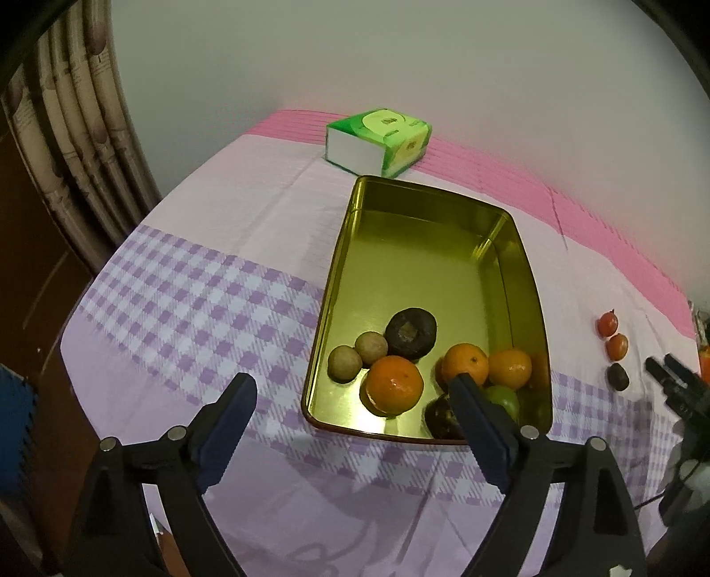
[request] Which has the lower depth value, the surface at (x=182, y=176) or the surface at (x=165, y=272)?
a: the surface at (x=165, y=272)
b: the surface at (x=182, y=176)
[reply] a
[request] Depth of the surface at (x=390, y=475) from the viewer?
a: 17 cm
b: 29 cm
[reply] a
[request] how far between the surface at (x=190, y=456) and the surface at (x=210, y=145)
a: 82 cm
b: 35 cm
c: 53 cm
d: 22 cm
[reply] a
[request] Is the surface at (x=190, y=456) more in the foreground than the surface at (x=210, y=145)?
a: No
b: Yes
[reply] b
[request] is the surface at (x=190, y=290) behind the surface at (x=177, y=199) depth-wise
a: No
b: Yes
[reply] a
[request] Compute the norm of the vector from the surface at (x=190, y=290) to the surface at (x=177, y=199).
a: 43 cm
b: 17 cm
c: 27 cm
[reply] b
